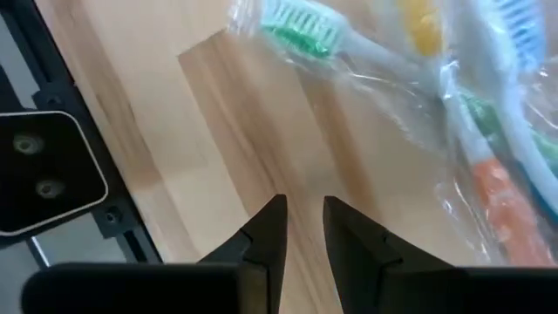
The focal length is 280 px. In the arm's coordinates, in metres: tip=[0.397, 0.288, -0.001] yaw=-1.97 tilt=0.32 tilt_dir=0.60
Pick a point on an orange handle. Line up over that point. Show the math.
Orange handle: at (510, 212)
Where the gripper would land: (308, 201)
Error right in the image ≈ 0.070 m
Error up in the image ≈ 0.002 m
Image right, in the arm's axes = (cos(yaw), sin(yaw)) = (cos(-1.97), sin(-1.97)) = (-0.389, -0.921)
Image up, in the arm's axes = (-sin(yaw), cos(yaw)) = (0.921, -0.389)
Move = error right × image right + error up × image up = 0.070 × (-0.389, -0.921) + 0.002 × (0.921, -0.389) = (-0.025, -0.065) m
Goal = tip + move = (0.397, 0.288) + (-0.025, -0.065) = (0.372, 0.223) m
Distance to move = √((-0.025)² + (-0.065)²) = 0.070 m
Lined up to begin with (within 0.02 m)? 0.070 ≥ 0.02, so no
